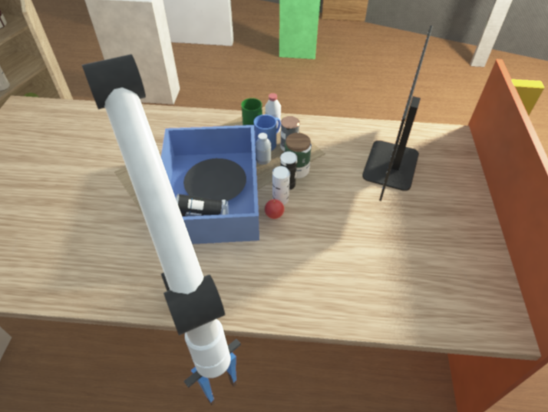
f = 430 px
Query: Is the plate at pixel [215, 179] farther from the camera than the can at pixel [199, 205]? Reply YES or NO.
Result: YES.
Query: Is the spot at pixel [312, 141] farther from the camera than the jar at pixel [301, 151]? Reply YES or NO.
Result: YES.
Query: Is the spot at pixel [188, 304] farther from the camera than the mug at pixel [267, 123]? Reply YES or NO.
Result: NO.
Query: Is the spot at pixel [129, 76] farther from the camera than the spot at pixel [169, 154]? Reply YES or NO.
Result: NO.
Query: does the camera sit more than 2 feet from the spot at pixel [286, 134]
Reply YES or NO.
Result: YES.
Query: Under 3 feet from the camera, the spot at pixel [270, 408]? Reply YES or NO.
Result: NO.
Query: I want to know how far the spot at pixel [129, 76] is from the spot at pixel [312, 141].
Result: Around 3.6 feet.
